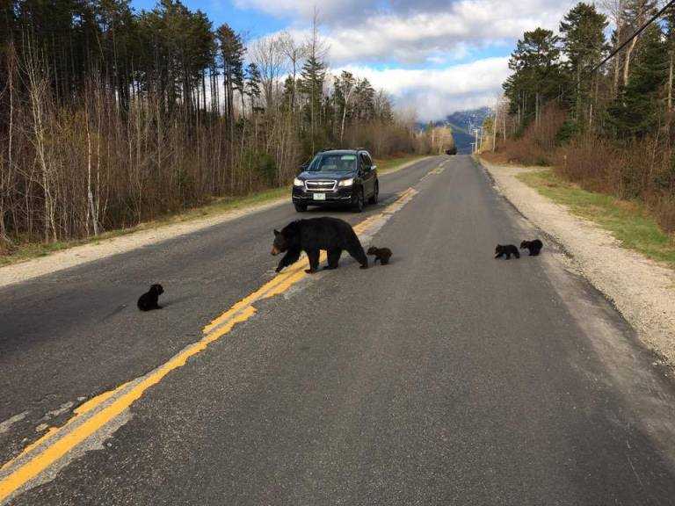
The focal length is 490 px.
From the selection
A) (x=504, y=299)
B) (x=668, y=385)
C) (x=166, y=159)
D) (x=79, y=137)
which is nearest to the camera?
(x=668, y=385)

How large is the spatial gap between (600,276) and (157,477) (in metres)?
7.24

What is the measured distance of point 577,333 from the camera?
5184mm

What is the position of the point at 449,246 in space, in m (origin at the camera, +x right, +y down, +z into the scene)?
(2.24, -0.13, 9.73)

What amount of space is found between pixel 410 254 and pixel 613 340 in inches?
171

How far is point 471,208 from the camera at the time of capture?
51.7 feet

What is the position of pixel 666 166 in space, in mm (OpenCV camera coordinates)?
(10794, -2839, 15953)

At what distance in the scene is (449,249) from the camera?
9.48 metres

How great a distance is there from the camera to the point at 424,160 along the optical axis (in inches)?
2854

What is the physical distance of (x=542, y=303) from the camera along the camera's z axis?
6.21 metres

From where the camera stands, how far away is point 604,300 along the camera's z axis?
6.43 meters

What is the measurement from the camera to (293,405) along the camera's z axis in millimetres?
3631

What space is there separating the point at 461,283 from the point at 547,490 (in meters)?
4.46

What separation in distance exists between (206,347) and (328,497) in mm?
2411

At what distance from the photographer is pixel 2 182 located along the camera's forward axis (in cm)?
1216

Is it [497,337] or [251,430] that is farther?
[497,337]

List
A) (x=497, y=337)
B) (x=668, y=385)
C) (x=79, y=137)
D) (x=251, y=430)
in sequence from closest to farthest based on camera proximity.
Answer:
(x=251, y=430), (x=668, y=385), (x=497, y=337), (x=79, y=137)

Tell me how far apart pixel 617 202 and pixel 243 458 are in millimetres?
18185

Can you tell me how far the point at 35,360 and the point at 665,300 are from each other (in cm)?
739

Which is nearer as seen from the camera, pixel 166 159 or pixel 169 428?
pixel 169 428

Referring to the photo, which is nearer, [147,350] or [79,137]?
[147,350]

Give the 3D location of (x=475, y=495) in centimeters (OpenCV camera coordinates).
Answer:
(76, 134, 269)

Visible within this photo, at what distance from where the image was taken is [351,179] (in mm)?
14258
